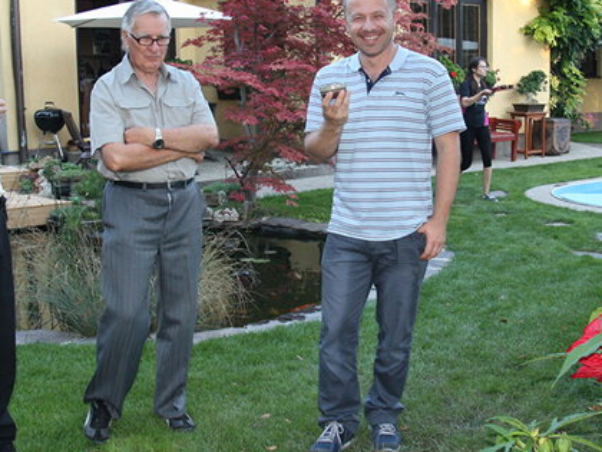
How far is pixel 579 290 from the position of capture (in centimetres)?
597

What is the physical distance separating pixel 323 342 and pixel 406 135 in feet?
2.88

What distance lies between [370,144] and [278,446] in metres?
1.26

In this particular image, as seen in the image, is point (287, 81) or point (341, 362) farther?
point (287, 81)

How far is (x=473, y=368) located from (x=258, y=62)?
4.51 meters

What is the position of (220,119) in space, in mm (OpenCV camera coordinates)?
(-1298, -1700, 15092)

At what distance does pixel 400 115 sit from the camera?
3.61 metres

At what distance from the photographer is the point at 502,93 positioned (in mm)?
15814

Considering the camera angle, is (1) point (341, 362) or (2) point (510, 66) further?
(2) point (510, 66)

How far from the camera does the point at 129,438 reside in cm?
384

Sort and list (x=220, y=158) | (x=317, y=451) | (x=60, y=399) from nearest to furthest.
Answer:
(x=317, y=451) < (x=60, y=399) < (x=220, y=158)

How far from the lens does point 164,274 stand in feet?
12.7

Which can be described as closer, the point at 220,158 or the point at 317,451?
the point at 317,451

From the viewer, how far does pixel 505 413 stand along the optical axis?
13.0 feet

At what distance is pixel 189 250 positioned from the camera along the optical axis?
386cm

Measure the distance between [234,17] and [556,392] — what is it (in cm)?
527

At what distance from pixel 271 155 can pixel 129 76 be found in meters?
5.04

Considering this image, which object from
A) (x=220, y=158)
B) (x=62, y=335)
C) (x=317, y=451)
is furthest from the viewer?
(x=220, y=158)

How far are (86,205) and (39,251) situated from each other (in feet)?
2.70

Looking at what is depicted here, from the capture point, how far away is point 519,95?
52.6ft

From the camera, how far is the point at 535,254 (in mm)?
7215

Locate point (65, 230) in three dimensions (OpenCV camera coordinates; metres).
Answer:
(-1.68, 0.03, 6.70)

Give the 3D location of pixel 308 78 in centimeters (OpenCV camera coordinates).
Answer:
(7, -130, 831)
